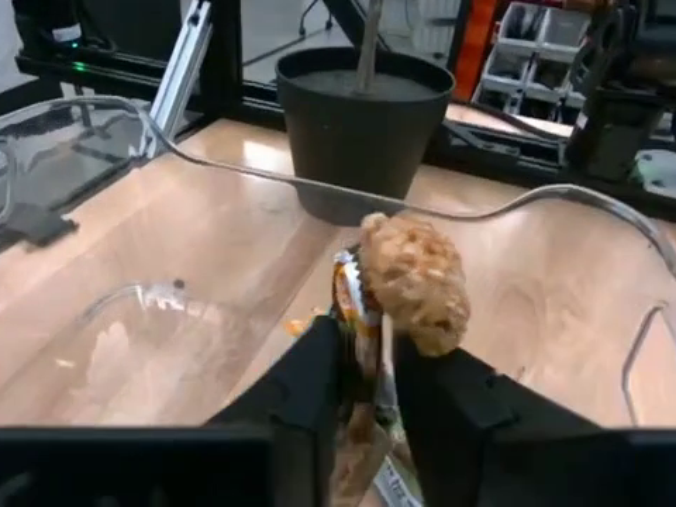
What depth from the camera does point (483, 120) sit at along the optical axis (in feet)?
1.610

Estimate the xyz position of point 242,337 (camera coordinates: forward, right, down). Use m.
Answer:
(0.238, -0.050, 0.044)

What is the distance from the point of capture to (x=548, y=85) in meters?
1.836

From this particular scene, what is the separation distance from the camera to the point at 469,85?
217.1 centimetres

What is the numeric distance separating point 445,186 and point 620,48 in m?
0.149

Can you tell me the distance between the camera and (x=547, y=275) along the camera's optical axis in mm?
302

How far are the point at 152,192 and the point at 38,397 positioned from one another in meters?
0.185

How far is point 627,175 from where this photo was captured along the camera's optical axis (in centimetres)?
37.7

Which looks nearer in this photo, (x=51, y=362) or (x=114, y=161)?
(x=51, y=362)

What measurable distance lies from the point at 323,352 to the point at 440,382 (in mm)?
21

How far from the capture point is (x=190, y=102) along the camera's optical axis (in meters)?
0.454

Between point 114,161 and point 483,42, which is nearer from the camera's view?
point 114,161

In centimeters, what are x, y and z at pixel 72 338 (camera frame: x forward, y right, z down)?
(22.6, -13.5, 4.3)

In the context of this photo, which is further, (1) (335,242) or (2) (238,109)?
(2) (238,109)

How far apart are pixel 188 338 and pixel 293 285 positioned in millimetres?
70

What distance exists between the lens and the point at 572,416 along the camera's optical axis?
6.3cm

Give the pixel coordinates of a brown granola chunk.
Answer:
(413, 288)

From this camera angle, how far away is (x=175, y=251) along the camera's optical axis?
0.949ft
